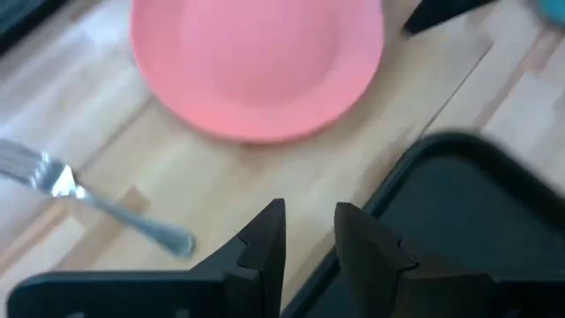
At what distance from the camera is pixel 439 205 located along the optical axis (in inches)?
10.79

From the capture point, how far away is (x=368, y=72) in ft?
0.957

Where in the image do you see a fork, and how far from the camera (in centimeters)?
[88,199], 26.1 centimeters

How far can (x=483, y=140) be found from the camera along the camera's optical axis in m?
0.279

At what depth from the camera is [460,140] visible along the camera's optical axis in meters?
0.284

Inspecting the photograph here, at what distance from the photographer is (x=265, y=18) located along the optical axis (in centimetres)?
30.5

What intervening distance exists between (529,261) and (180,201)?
0.333 m

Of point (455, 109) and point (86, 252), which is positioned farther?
point (455, 109)

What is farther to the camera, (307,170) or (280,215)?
(307,170)

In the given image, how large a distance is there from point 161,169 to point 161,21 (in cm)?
15.8

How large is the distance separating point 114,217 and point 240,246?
0.241 meters

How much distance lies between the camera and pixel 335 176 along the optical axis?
0.910ft

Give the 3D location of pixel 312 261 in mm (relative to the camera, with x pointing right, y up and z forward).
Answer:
(25, -90, 262)

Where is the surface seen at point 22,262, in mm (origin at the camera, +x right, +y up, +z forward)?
(-230, -87, 249)

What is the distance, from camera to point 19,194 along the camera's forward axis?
0.259 meters

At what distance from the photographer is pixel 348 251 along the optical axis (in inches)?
3.53

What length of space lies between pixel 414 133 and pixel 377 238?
0.807 ft
